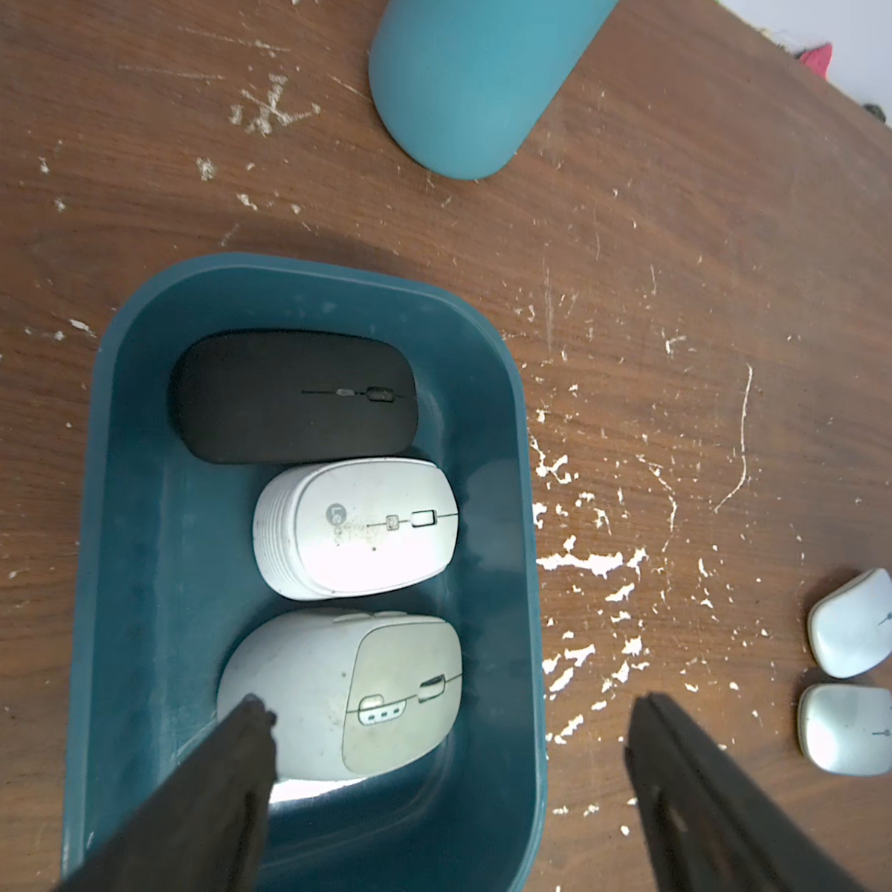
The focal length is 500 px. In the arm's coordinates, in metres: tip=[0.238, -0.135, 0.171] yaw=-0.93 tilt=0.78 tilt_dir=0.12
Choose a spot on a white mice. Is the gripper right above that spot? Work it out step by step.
White mice: pixel (847, 713)
Going straight down, the gripper lands at: (307, 625)
Offset right in the image ≈ 0.385 m
Offset up in the image ≈ -0.084 m
Image right, in the arm's axes = (cos(yaw), sin(yaw)) = (cos(-0.93), sin(-0.93)) = (0.598, -0.802)
Image up, in the arm's axes = (-sin(yaw), cos(yaw)) = (0.802, 0.598)
Move = offset right × image right + offset up × image up = 0.385 × (0.598, -0.802) + (-0.084) × (0.802, 0.598) = (0.163, -0.359) m
Target = tip + move = (0.238, -0.135) + (0.163, -0.359) = (0.401, -0.494) m
Length of the move = √(0.163² + (-0.359)²) = 0.394 m
Lined up (within 0.02 m)? 0.394 ≥ 0.02, so no
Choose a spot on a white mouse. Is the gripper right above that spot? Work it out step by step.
White mouse: pixel (856, 621)
Going straight down, the gripper lands at: (307, 625)
Offset right in the image ≈ 0.408 m
Offset up in the image ≈ -0.025 m
Image right, in the arm's axes = (cos(yaw), sin(yaw)) = (cos(-0.93), sin(-0.93)) = (0.598, -0.802)
Image up, in the arm's axes = (-sin(yaw), cos(yaw)) = (0.802, 0.598)
Move = offset right × image right + offset up × image up = 0.408 × (0.598, -0.802) + (-0.025) × (0.802, 0.598) = (0.224, -0.342) m
Target = tip + move = (0.238, -0.135) + (0.224, -0.342) = (0.462, -0.477) m
Length of the move = √(0.224² + (-0.342)²) = 0.409 m
Lined up (within 0.02 m)? 0.409 ≥ 0.02, so no
